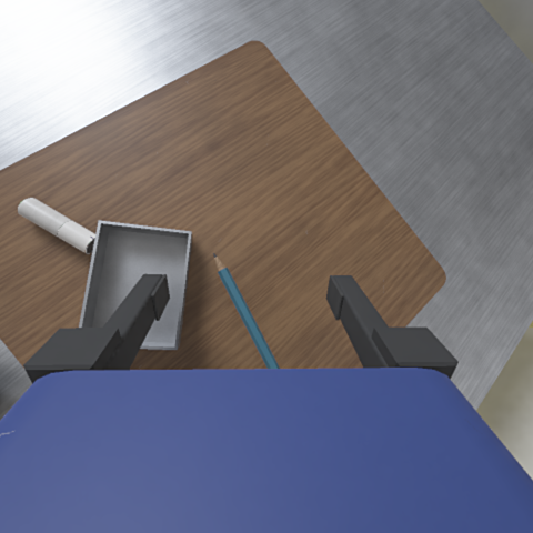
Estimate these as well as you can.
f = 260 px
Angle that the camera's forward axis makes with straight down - 15°
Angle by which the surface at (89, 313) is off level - 87°
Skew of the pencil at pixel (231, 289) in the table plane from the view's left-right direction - 61°
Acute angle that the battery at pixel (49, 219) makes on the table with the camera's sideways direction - 30°
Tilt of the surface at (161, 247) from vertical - 90°
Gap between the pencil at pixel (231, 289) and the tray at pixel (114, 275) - 1.7 cm
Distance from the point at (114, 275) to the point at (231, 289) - 8.4 cm
